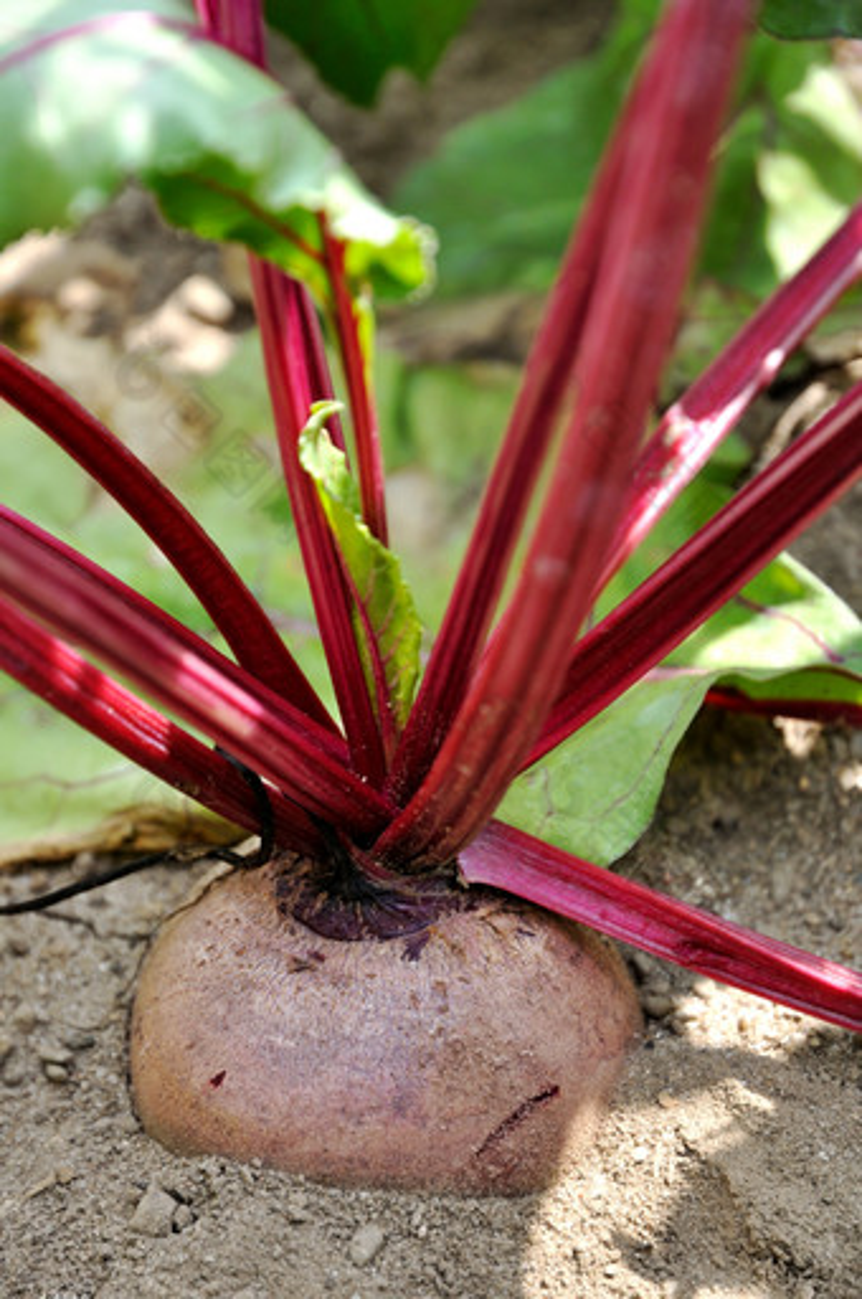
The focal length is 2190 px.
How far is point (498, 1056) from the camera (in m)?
0.39
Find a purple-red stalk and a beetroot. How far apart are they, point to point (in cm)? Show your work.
Purple-red stalk: at (513, 468), depth ≈ 34.7 cm
Beetroot: at (381, 1038), depth ≈ 38.9 cm
Difference across the image ≈ 10.0 cm
Depth difference = 38.9 - 34.7 = 4.2 cm
Total distance = √(difference across the image² + depth difference²) = √(10.0² + 4.2²) = 10.8 cm
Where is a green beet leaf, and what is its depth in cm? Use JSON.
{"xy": [366, 572], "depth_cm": 37.7}
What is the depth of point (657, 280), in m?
0.31
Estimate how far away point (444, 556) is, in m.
0.52
